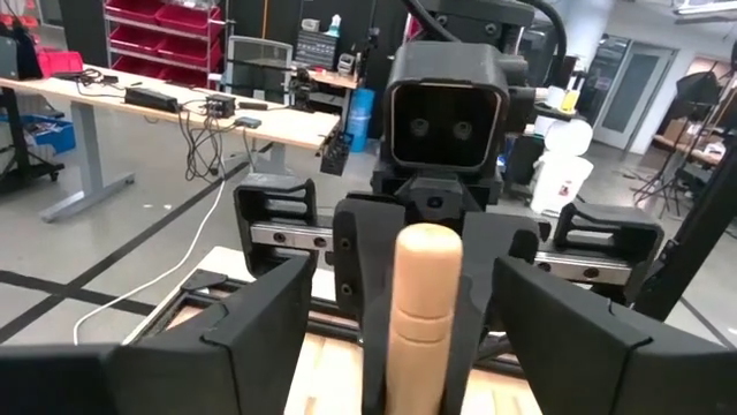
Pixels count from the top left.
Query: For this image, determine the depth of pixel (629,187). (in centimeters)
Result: Approximately 485.4 centimeters.
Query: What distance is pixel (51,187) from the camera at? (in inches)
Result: I'd say 97.9 inches.
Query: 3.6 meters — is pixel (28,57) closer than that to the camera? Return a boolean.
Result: true
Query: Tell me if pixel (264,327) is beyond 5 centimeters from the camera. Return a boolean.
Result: true
